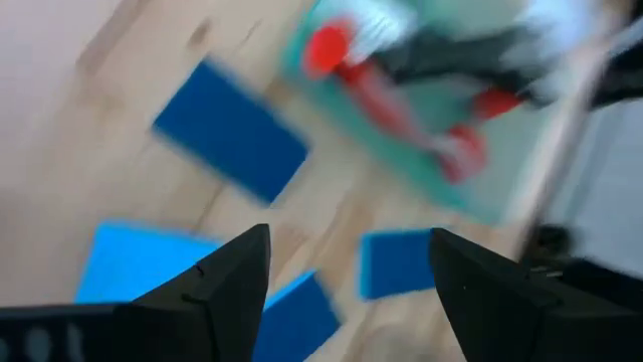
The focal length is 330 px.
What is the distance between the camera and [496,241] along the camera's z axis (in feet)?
1.33

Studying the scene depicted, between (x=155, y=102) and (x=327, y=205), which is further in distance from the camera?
(x=327, y=205)

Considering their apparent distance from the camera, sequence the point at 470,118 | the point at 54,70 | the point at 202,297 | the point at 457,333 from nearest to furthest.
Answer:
1. the point at 202,297
2. the point at 457,333
3. the point at 54,70
4. the point at 470,118

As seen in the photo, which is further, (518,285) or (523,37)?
(523,37)

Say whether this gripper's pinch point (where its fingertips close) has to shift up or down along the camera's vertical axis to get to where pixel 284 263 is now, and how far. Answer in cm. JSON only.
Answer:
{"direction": "down", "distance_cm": 4.9}

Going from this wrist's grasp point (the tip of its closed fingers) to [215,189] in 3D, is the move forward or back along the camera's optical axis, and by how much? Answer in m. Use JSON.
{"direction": "forward", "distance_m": 0.138}

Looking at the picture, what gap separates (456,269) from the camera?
0.09 m

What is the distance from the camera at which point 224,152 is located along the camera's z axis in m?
0.24

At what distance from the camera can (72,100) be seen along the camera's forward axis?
204mm

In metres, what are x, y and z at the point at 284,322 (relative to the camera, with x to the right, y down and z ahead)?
(-0.033, 0.116, 0.273)

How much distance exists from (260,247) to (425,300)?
1.045 feet

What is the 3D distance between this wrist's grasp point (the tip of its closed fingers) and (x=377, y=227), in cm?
21.6

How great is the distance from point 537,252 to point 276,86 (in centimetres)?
40.1

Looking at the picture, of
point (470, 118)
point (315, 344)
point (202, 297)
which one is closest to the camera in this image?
point (202, 297)

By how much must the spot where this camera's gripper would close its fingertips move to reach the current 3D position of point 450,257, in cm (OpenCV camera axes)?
(2.5, 0.2, -1.9)

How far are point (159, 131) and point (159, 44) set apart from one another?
0.199ft

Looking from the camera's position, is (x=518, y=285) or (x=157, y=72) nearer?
(x=518, y=285)

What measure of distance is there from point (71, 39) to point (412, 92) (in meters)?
0.28

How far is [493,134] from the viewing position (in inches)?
15.15

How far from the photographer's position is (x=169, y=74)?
0.746 feet

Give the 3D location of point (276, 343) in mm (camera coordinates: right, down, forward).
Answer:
(-40, 133, 271)

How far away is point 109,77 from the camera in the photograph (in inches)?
8.32

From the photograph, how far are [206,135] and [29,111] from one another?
0.334 ft

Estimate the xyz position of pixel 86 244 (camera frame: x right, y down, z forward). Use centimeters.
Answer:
(-15.7, 4.0, 21.4)

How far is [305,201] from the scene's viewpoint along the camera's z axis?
28.3cm

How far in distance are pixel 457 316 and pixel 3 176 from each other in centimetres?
25.3

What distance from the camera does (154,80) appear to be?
0.22 meters
